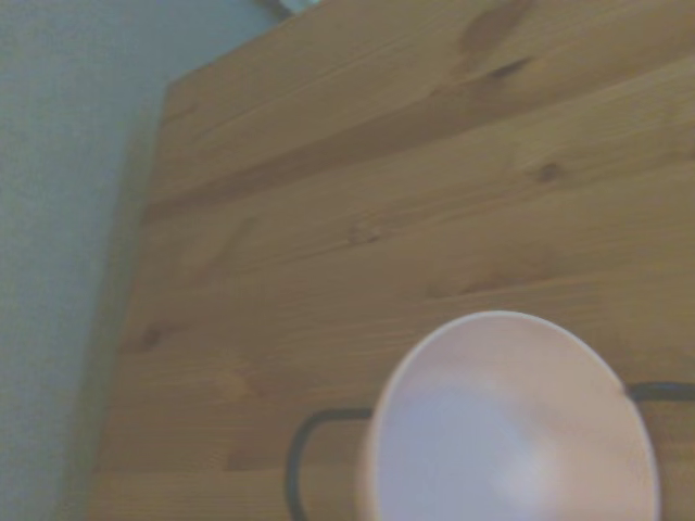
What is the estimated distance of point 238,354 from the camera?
0.473 meters

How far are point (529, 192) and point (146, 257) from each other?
1.198 ft

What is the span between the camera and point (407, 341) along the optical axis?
38.3 cm

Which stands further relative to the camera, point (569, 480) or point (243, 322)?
point (243, 322)

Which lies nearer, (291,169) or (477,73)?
(477,73)

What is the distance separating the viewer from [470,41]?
42.5cm

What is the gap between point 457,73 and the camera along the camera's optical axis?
42.3 cm

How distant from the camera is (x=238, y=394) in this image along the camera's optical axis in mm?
459

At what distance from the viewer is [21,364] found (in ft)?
1.930

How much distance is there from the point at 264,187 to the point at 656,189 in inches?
11.41

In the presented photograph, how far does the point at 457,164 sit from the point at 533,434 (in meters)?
0.168

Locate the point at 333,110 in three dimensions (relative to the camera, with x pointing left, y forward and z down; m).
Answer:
(0.009, 0.492, -0.114)

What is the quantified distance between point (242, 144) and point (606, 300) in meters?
0.337

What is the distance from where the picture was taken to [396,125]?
17.48 inches

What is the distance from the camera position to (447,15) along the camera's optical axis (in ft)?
1.462

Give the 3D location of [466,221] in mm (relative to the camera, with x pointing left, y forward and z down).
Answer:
(-69, 383, -24)

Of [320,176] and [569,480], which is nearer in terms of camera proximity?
[569,480]

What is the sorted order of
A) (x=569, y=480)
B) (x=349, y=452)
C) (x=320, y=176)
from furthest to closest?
(x=320, y=176) > (x=349, y=452) > (x=569, y=480)

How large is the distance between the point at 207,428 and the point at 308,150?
21.3cm

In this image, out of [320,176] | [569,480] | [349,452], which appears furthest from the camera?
[320,176]

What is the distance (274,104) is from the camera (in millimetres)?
544

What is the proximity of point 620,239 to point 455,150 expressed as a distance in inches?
4.72

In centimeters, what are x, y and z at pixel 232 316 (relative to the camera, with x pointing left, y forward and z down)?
(8.3, 49.1, 3.9)
